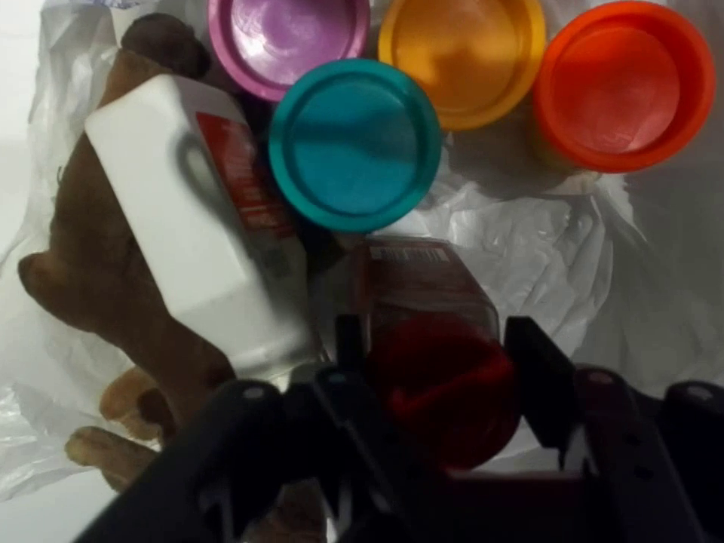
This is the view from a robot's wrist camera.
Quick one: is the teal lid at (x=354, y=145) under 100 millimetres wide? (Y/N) Y
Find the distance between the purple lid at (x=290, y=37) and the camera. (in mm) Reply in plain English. About 176 millimetres from the camera.
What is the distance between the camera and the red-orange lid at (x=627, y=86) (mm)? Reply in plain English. Looks like 172 millimetres.
